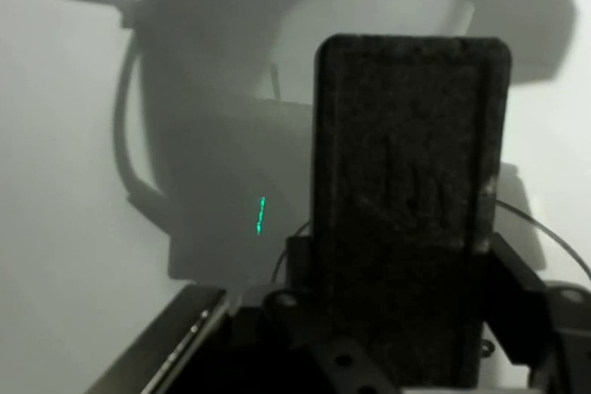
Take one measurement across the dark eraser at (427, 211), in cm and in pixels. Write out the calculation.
Real span ≈ 5.2 cm
Opposite edges: (311, 208), (494, 213)
Span in pixels = √((494 - 311)² + (213 - 208)²) = 183 px
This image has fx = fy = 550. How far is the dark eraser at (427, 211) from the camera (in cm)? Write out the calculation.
Distance from the camera = focal length · real span / span in pixels = 550 · 5.2 / 183 = 15.6 cm
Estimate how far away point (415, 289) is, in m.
0.158
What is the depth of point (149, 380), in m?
0.096
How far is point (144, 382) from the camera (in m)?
0.095
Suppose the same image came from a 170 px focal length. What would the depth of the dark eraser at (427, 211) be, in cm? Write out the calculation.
Distance from the camera = focal length · real span / span in pixels = 170 · 5.2 / 183 = 4.8 cm
